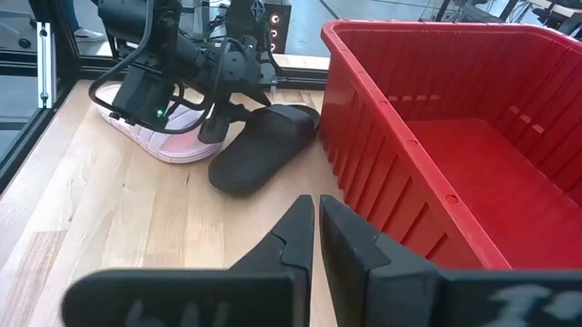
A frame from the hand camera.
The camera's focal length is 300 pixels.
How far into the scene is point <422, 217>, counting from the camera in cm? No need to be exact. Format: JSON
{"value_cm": 26}
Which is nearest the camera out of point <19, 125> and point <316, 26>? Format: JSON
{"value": "point <19, 125>"}
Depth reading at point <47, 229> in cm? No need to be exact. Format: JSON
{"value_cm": 36}
